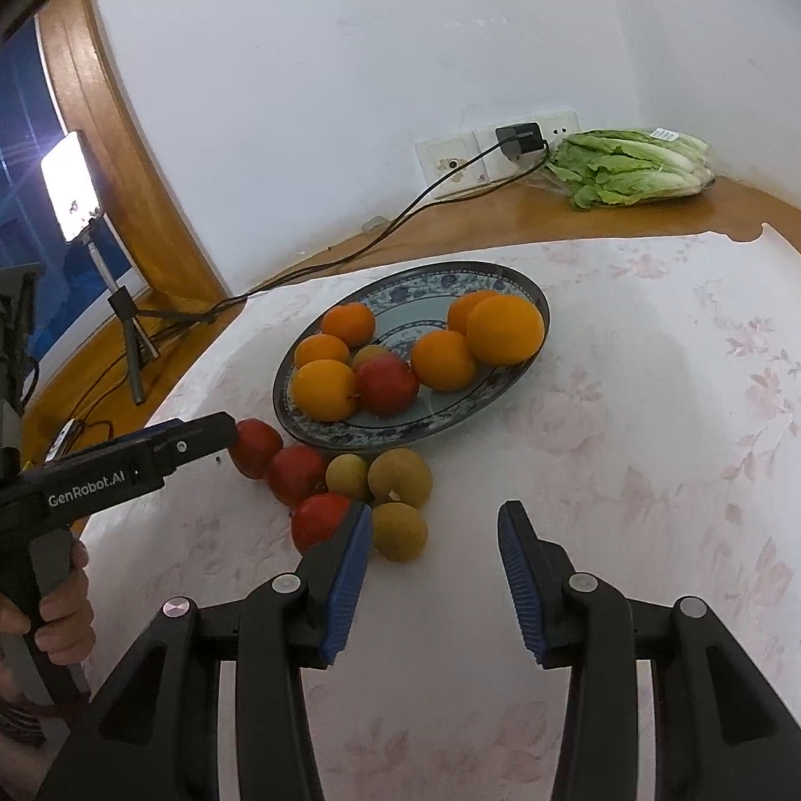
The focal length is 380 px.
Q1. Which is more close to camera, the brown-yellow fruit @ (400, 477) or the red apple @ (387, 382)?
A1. brown-yellow fruit

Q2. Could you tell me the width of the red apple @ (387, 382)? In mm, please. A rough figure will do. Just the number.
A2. 30

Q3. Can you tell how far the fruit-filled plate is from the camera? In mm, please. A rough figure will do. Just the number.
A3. 278

